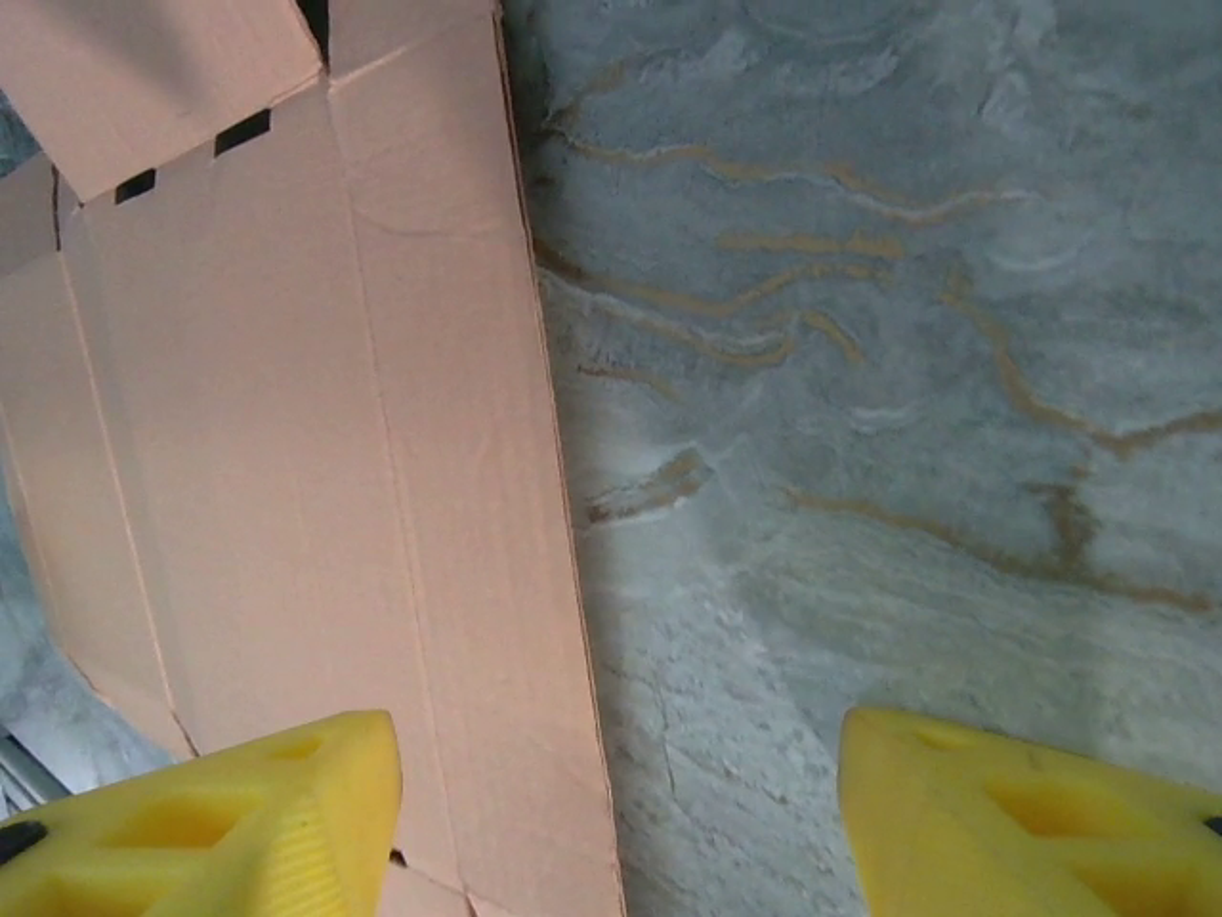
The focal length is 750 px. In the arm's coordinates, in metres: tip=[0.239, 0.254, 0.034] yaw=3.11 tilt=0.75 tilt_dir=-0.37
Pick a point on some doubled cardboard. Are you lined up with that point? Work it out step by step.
Doubled cardboard: pixel (281, 457)
Going straight down, the gripper lands at: (702, 686)
Offset right in the picture ≈ -0.099 m
Offset up in the picture ≈ 0.024 m
Picture right, in the arm's axes = (cos(yaw), sin(yaw)) = (cos(3.11), sin(3.11)) = (-1.000, 0.032)
Picture up, in the arm's axes = (-sin(yaw), cos(yaw)) = (-0.032, -1.000)
Move = offset right × picture right + offset up × picture up = -0.099 × (-1.000, 0.032) + 0.024 × (-0.032, -1.000) = (0.098, -0.027) m
New position = tip + move = (0.239, 0.254) + (0.098, -0.027) = (0.337, 0.227) m
Distance to move = √(0.098² + (-0.027)²) = 0.102 m
Lined up (within 0.02 m)? 0.102 ≥ 0.02, so no
